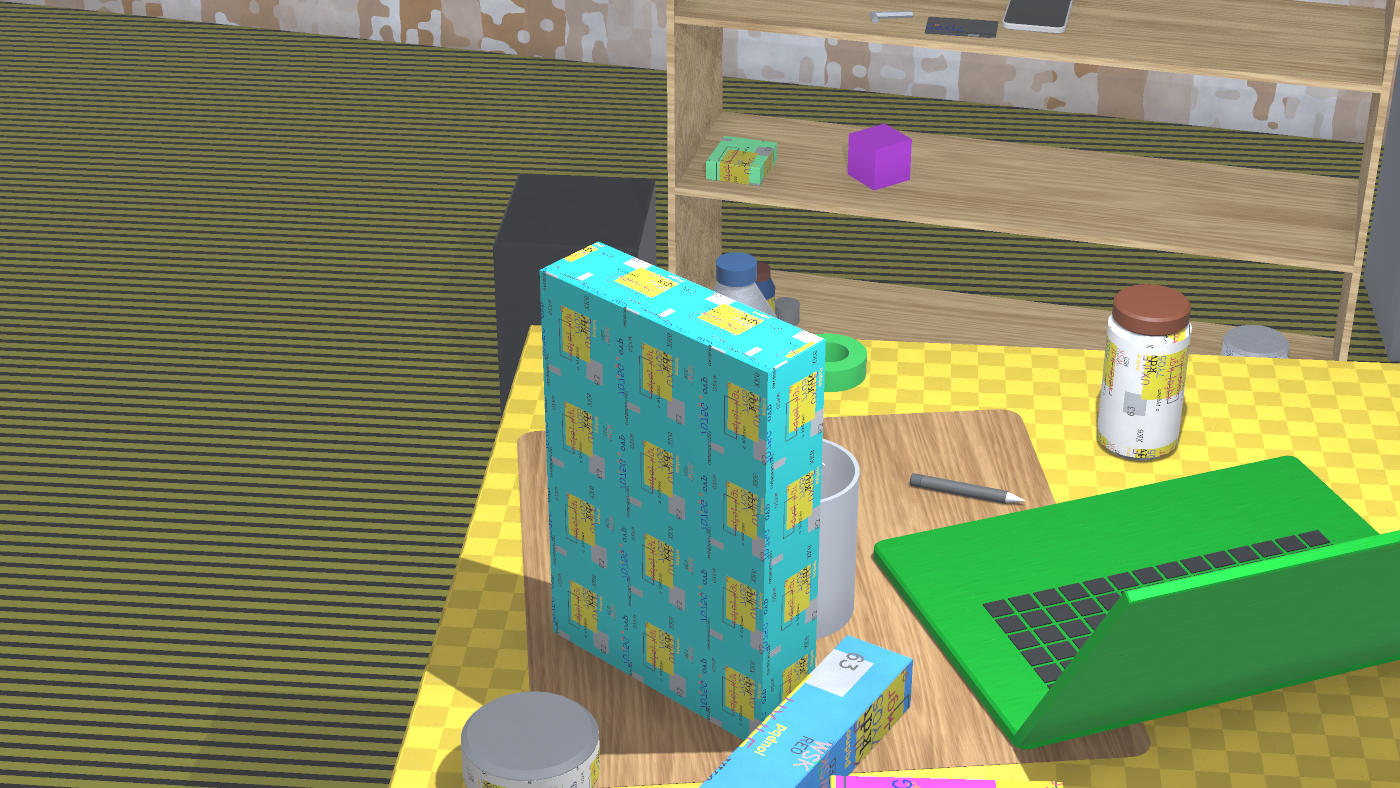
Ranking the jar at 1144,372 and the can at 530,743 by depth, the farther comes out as the jar.
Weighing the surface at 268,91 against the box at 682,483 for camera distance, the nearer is the box at 682,483.
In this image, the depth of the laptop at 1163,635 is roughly 4.6 feet.
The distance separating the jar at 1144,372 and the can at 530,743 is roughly 1.9 feet.
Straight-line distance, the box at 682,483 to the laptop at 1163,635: 1.0 feet.
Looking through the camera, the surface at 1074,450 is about 6.0 feet away.
